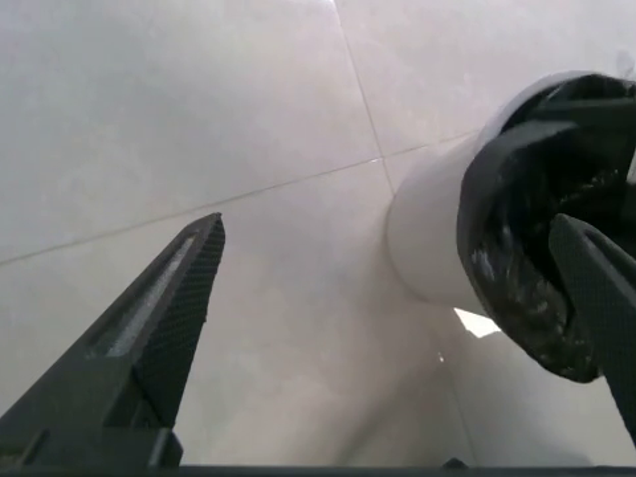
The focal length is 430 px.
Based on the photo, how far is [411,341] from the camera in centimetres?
54.6

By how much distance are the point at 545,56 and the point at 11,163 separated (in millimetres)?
689

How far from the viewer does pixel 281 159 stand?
52.4 centimetres

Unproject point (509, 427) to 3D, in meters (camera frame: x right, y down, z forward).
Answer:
(0.263, 0.260, 0.569)

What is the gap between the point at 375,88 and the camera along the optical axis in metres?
0.548

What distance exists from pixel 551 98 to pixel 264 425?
43.5 cm

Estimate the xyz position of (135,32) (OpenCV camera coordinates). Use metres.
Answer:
(-0.199, -0.227, 0.491)

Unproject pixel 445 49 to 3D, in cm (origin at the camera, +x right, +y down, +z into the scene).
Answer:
(17.5, -25.9, 57.6)

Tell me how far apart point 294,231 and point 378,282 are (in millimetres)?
122

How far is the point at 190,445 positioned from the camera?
48.5cm

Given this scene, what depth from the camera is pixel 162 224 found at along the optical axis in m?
0.489

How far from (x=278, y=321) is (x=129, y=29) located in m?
0.364

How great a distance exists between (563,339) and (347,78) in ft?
1.311

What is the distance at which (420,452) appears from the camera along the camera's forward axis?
0.545 m

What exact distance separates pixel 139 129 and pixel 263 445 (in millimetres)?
378

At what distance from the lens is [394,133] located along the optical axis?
0.550 m

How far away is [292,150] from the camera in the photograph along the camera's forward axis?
0.527m

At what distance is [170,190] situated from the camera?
493 mm
